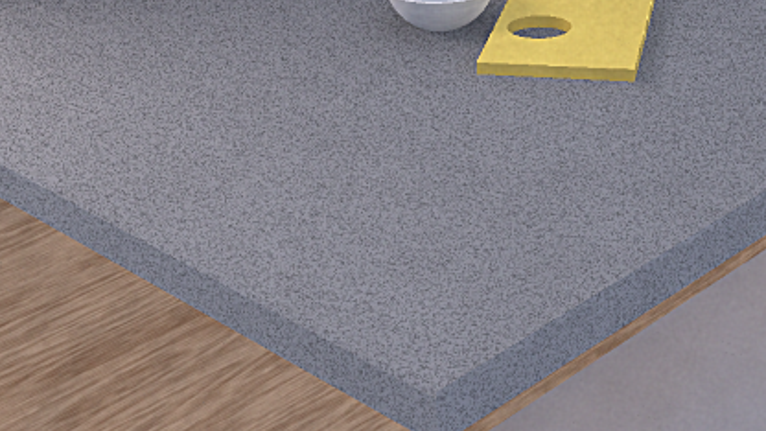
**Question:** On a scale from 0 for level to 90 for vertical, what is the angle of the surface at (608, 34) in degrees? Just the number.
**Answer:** 0

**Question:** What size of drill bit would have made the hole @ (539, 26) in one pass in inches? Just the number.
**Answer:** 1.8

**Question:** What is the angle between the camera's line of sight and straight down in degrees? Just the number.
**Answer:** 62

